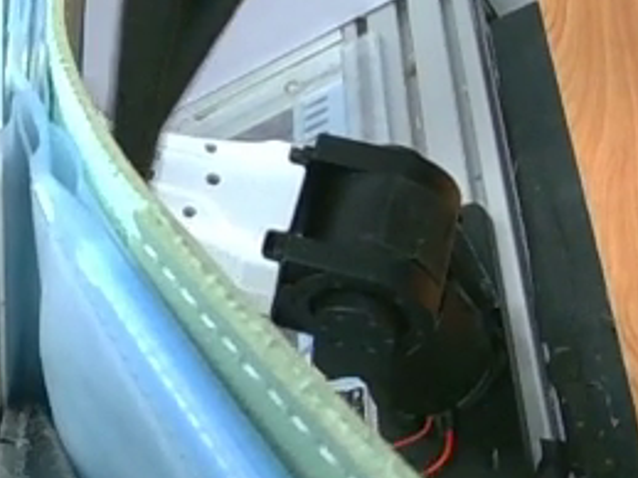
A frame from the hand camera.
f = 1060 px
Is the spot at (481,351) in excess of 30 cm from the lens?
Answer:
yep
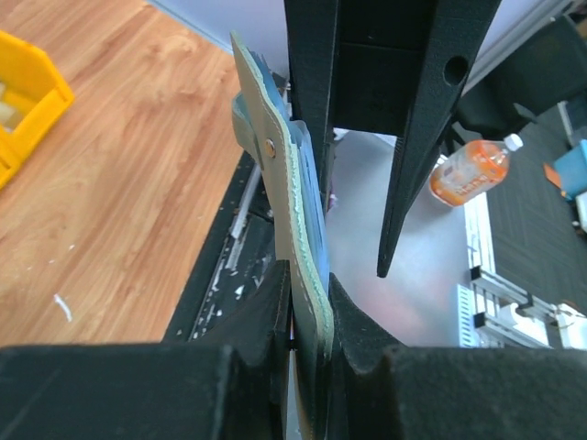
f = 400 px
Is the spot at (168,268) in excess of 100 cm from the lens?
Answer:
nope
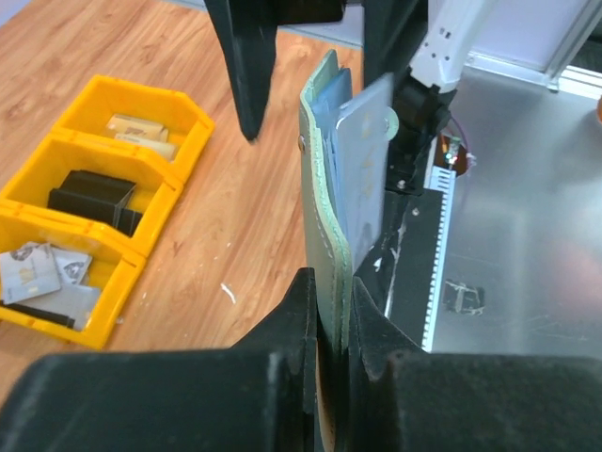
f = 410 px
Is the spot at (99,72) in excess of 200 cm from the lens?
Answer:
nope
